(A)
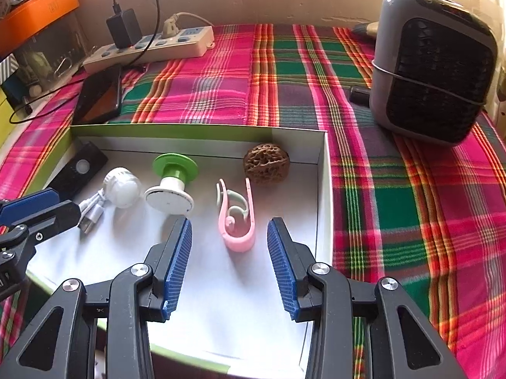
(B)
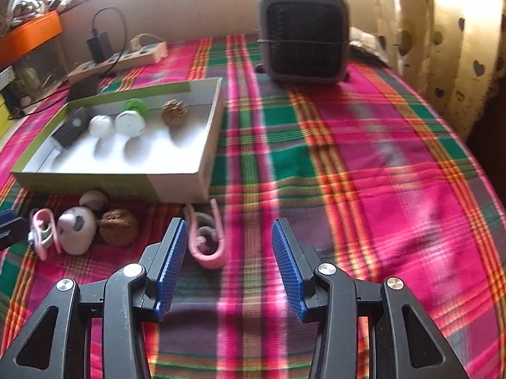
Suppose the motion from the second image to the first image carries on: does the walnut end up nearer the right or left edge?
Right.
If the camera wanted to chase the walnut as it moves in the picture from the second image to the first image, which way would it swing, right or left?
Right.
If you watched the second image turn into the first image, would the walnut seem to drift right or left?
Right.
